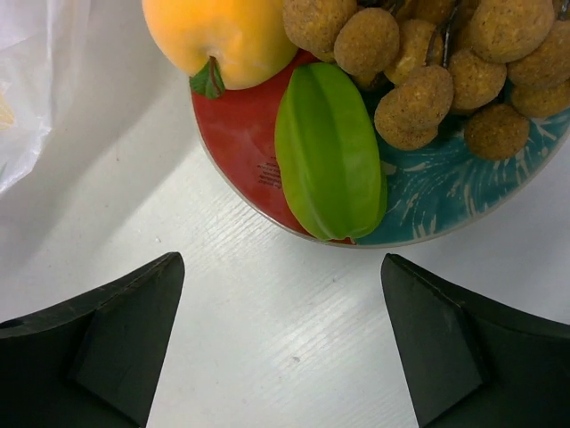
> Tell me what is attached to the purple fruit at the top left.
It's yellow-orange, not purple; green leaf.
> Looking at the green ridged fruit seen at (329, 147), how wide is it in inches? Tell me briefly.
The green ridged fruit seen at (329, 147): about 1.8 inches.
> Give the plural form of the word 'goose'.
The plural of 'goose' is 'geese'.
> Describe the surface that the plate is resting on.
The plate is on a white surface with a few small dark specks.
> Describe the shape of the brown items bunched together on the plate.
They are small and roughly round, like little balls.
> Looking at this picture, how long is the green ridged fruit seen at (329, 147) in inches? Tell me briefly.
around 3.3 inches
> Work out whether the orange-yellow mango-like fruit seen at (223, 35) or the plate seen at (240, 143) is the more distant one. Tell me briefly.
I'd go with the plate.
